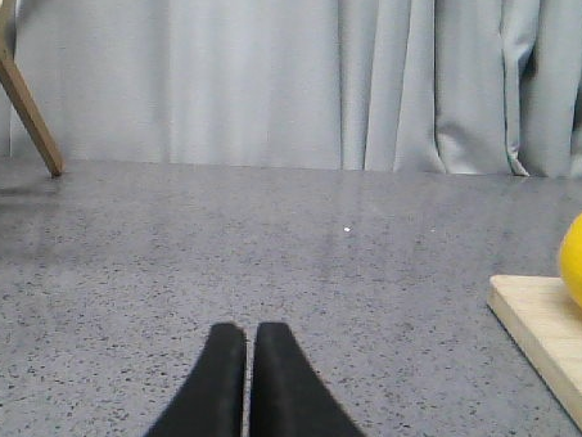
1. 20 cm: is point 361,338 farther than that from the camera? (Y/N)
Y
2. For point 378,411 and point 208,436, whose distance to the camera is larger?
Point 378,411
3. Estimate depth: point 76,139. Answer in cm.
69.8 cm
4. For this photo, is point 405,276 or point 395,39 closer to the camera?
Point 405,276
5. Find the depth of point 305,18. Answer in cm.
66.6 cm
